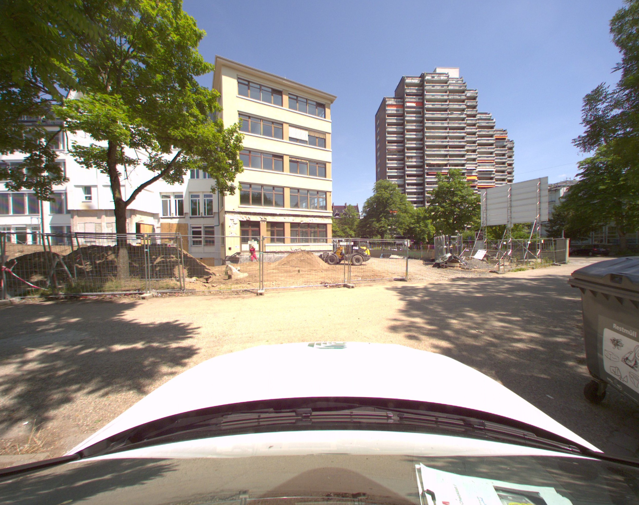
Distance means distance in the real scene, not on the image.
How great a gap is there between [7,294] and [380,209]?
3821 cm

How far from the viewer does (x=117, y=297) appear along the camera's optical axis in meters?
7.53

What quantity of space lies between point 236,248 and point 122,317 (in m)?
21.2

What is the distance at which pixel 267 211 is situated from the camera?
2754 cm

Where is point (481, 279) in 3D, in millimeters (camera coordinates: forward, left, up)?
(11790, -7745, -1369)

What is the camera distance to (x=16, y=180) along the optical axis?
29.7ft

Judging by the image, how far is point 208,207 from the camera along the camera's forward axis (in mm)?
37794

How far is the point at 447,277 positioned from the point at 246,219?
2116cm

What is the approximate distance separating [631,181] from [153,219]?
129 ft

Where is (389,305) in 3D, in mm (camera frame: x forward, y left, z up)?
(6501, -1789, -1458)

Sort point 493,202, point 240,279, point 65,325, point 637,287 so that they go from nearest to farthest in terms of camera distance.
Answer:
point 637,287
point 65,325
point 240,279
point 493,202

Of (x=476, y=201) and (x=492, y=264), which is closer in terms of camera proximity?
(x=492, y=264)

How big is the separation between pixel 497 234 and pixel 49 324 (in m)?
50.6

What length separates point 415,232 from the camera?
176ft

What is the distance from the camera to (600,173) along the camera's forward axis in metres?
28.8

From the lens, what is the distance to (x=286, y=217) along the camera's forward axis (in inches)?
1130

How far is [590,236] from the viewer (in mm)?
35644

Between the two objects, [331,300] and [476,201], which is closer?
[331,300]

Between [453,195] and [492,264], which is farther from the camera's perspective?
[453,195]

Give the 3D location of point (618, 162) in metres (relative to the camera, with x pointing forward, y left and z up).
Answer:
(5.65, -6.95, 2.08)

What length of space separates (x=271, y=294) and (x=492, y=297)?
7.13 meters

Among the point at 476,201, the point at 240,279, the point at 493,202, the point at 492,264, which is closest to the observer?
the point at 240,279

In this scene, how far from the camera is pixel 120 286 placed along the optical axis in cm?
819
